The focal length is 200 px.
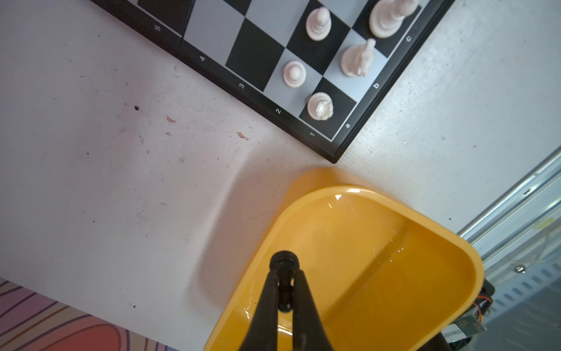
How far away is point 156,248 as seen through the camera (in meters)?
0.228

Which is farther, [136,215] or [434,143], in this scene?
[136,215]

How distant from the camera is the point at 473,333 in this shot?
0.747 ft

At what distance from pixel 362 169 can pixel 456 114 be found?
0.084 metres

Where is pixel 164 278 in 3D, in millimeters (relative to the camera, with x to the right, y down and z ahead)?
(-147, 124, 245)

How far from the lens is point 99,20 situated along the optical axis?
14.7 centimetres

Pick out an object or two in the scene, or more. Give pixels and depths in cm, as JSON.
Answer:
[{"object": "shallow yellow plastic tray", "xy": [364, 258], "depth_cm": 21.7}]

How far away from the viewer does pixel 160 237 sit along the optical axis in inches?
8.72

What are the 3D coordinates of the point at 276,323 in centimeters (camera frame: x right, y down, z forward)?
(-0.2, 4.8, 6.7)

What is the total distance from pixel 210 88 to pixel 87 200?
0.590 feet

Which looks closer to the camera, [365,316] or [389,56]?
[389,56]

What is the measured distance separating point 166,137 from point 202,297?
0.197m

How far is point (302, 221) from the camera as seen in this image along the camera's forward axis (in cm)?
20.1

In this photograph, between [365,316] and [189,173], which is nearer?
[189,173]

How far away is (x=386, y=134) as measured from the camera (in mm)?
171

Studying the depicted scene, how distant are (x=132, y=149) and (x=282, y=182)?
0.145 meters

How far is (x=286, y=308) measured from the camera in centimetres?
7.1

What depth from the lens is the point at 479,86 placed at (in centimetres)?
15.5
